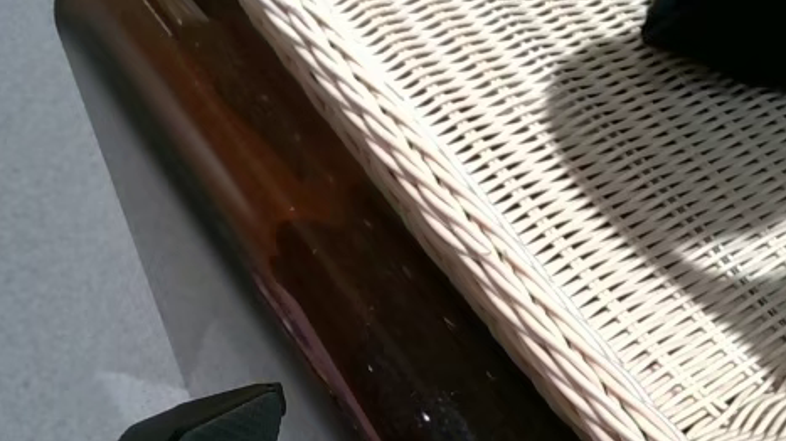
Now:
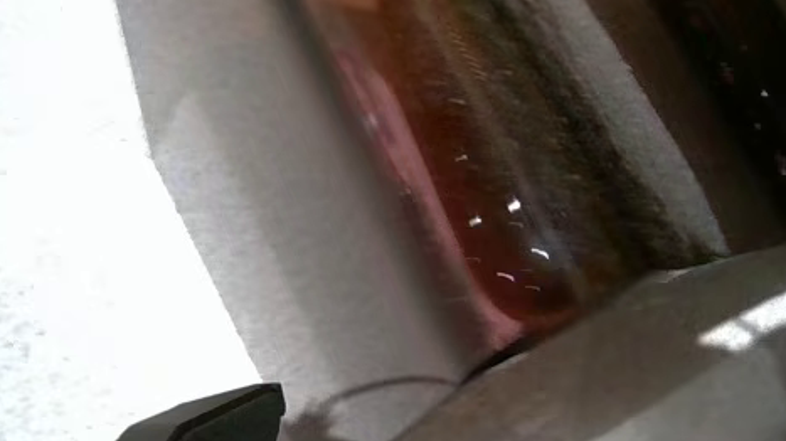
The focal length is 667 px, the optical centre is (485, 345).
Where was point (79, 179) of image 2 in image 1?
[127, 418]
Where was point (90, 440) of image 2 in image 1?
out of view
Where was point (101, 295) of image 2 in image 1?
out of view
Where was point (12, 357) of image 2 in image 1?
out of view
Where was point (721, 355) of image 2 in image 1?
out of view
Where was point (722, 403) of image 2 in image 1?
out of view
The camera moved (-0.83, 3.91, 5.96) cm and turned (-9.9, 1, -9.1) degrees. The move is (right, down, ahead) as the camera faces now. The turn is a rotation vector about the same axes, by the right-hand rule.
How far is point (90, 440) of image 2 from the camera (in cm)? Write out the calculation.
Match in image 1: out of view, so can't triangulate
Depth ~ 43.3 cm
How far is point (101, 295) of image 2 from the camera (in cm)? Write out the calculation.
Match in image 1: out of view, so can't triangulate
Depth ~ 45.7 cm
